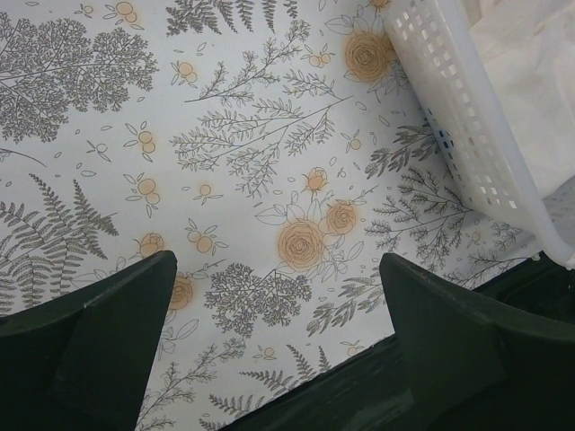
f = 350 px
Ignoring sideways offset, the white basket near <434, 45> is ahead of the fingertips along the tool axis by 164 millimeters.
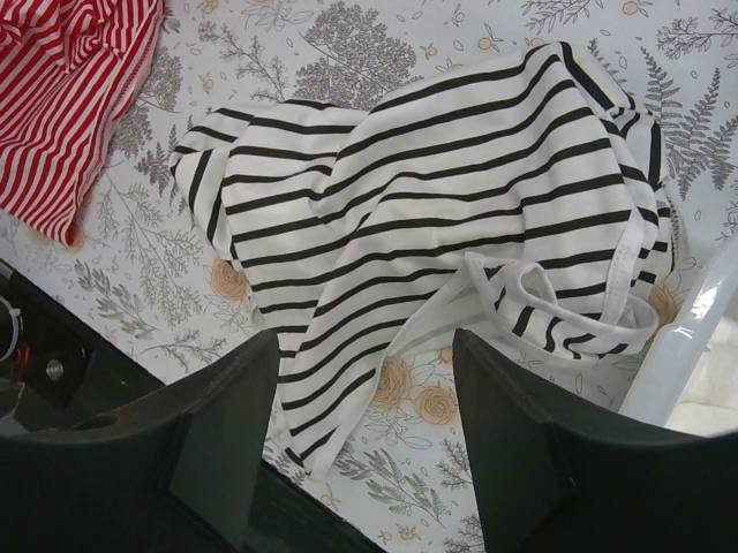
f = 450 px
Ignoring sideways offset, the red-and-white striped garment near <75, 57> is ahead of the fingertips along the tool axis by 321 millimeters.
